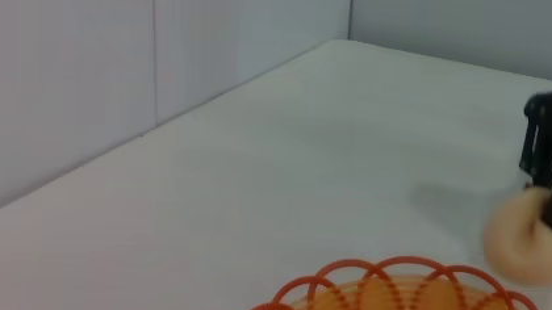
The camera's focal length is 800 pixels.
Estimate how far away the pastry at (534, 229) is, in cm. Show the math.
True size ≈ 6.0 cm
Opposite edges: (534, 188), (534, 287)
Size in the image = 287 − 188 = 99 px
Depth = focal length × true size ÷ size in the image = 800 × 6.0 ÷ 99 = 48.5 cm
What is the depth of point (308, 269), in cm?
50.0
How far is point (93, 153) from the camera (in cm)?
60.3
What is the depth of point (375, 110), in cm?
76.5
